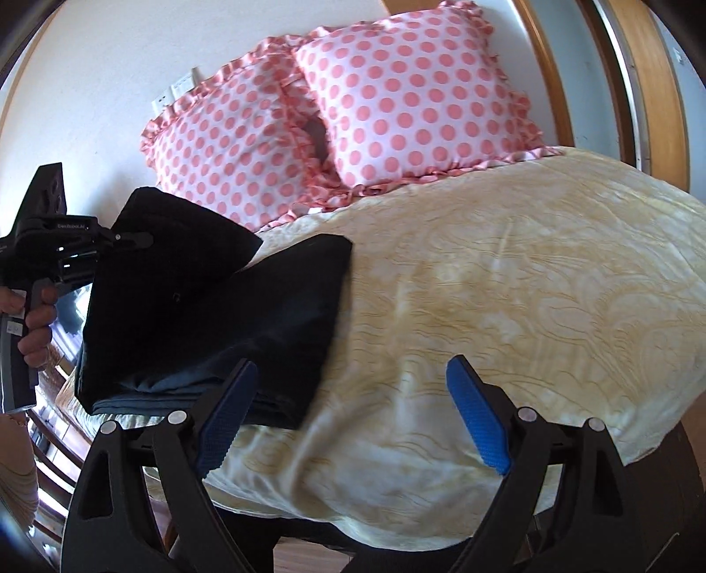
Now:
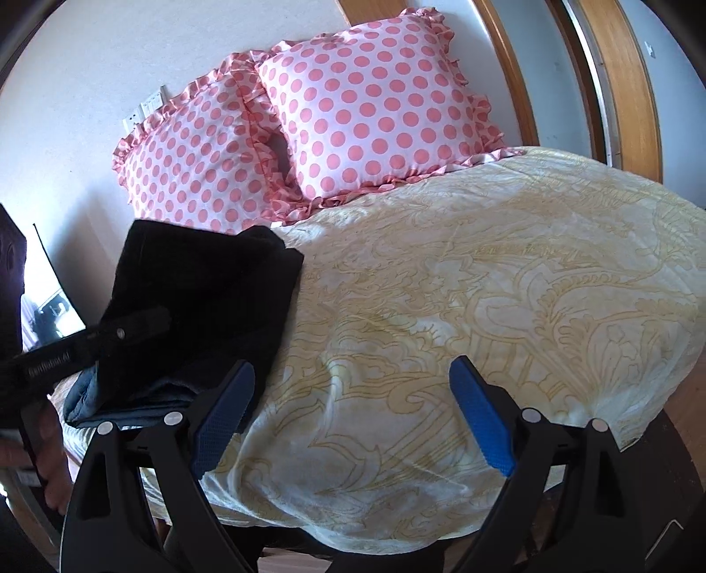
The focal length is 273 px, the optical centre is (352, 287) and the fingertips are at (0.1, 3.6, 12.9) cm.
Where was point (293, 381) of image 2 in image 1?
[361, 376]
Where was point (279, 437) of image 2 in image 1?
[343, 436]
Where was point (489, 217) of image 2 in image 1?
[539, 216]
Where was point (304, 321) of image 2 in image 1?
[362, 312]
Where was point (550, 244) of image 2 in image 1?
[600, 249]
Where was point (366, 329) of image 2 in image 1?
[432, 324]
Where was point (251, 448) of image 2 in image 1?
[312, 447]
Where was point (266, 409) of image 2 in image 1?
[330, 405]
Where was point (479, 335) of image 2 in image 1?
[543, 334]
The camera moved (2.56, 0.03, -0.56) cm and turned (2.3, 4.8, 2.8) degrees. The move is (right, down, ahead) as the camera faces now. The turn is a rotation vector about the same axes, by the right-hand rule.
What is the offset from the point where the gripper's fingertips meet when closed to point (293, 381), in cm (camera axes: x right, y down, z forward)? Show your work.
Match in image 1: (361, 376)
Lens distortion: small
With the camera's turn undone = (361, 376) rotated by (-2.3, -4.8, -2.8) degrees = (343, 388)
Disparity in x = 343 − 293 = 50 px
Pixels from centre = 343 − 352 = -9 px
Depth = (focal length × move right − pixels from centre × move ahead) ÷ disparity = (273 × 2.56 − (-9) × (-0.56)) ÷ 50 = (698.88 − 5.04) ÷ 50 = 693.84 ÷ 50 = 13.9 cm
Right of the camera ≈ -3.2 cm
Down from the camera ≈ 5.1 cm
Offset = (right, down, depth) − fingertips = (-3.2, 5.1, 13.9) − (0.1, 3.6, 12.9) = (-3.3, 1.5, 1.0) cm
Between the fingers? maybe
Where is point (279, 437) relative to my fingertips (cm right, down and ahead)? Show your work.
Match in image 1: (343, 436)
Lens distortion: too large to triangulate
Estimated depth ≈ 11.2 cm
Right of the camera ≈ -3.5 cm
Down from the camera ≈ 7.1 cm
Offset = (right, down, depth) − fingertips = (-3.5, 7.1, 11.2) − (0.1, 3.6, 12.9) = (-3.6, 3.5, -1.7) cm
Between the fingers? no
